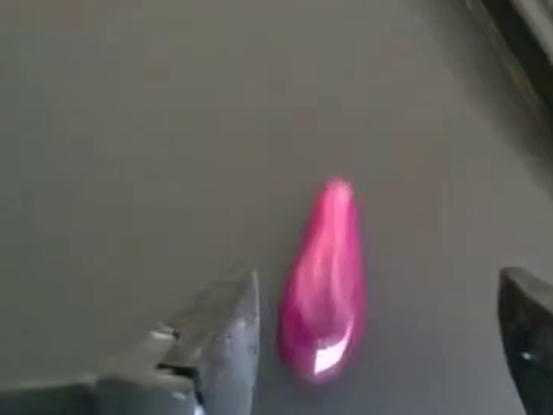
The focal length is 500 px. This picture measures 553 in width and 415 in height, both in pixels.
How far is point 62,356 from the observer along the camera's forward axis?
146mm

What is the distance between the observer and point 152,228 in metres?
0.16

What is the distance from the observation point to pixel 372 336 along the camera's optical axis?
0.14 m

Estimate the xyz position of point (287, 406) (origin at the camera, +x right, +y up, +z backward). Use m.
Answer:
(0.003, -0.055, -0.138)

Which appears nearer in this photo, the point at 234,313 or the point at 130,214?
the point at 234,313

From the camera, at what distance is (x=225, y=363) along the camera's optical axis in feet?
0.25

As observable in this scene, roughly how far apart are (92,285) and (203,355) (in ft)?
0.32

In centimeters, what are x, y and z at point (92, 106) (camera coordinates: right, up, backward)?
(-6.0, 3.3, -17.5)

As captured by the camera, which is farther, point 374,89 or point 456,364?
point 374,89

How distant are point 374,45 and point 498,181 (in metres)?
0.07

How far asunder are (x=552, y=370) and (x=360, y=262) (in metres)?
0.08

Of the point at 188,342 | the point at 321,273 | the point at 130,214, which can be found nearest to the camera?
the point at 188,342

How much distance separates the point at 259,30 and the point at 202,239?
0.08m

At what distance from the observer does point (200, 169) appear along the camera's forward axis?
6.50 inches

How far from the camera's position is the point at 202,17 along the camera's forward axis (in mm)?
186

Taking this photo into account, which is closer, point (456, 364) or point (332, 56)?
point (456, 364)

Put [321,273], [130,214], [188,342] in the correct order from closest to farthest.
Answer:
[188,342] < [321,273] < [130,214]

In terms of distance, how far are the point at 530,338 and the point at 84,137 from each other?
0.474 feet

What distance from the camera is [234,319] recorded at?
0.08 meters

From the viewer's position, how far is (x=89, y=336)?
0.485 feet

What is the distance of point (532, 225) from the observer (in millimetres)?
153

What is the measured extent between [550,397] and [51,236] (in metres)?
0.14

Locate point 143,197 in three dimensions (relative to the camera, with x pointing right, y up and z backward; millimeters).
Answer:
(-40, 3, -162)
